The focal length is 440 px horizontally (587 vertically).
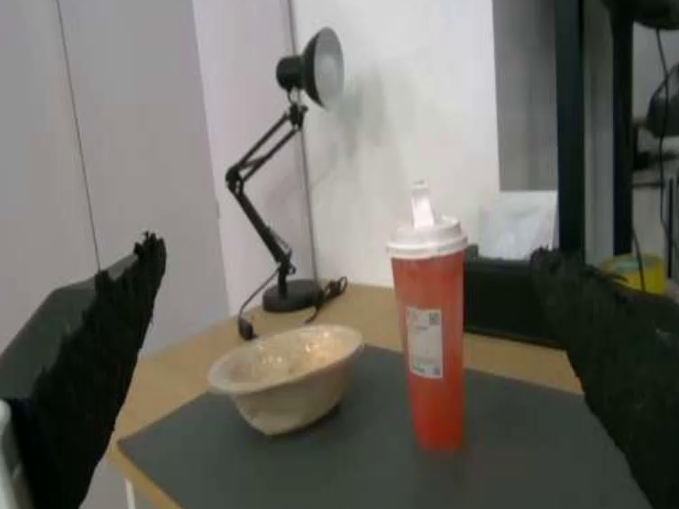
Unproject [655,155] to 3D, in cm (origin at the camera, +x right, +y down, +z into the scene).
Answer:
(123.1, -29.1, 178.1)

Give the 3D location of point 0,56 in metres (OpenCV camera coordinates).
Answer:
(-0.810, -0.356, 0.983)

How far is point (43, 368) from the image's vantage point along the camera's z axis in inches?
2.76

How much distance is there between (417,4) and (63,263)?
992 millimetres

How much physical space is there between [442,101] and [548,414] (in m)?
0.547

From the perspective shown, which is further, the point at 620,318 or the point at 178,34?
the point at 178,34

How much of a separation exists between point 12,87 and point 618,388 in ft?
4.215

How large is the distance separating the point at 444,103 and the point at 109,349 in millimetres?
906

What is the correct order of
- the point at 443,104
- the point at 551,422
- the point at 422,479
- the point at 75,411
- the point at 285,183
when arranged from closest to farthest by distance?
the point at 75,411 → the point at 422,479 → the point at 551,422 → the point at 443,104 → the point at 285,183

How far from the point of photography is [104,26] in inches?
45.44

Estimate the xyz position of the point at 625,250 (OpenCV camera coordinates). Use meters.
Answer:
(0.833, -0.008, 1.327)

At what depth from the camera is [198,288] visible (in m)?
1.399

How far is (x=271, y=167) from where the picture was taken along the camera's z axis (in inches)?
48.67

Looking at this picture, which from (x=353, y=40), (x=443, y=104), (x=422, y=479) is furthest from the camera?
(x=353, y=40)

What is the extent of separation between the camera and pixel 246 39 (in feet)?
4.058

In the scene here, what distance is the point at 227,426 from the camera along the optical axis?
588mm

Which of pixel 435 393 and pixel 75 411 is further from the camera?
pixel 435 393

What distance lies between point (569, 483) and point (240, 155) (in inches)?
44.06

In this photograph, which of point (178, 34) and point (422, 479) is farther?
point (178, 34)

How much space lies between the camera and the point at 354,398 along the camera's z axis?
2.038ft

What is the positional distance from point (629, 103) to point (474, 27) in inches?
27.19

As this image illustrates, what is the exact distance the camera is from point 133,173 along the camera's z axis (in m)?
1.229

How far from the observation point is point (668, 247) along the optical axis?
1637mm
